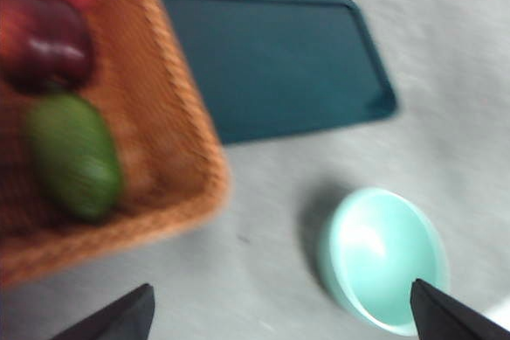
Relative to the red fruit @ (45,48), tell me if the wicker basket @ (142,89) is right or left in the image. right
Would 10 cm of travel straight ahead put the fingertips further forward than the wicker basket @ (142,89)? (Y/N) N
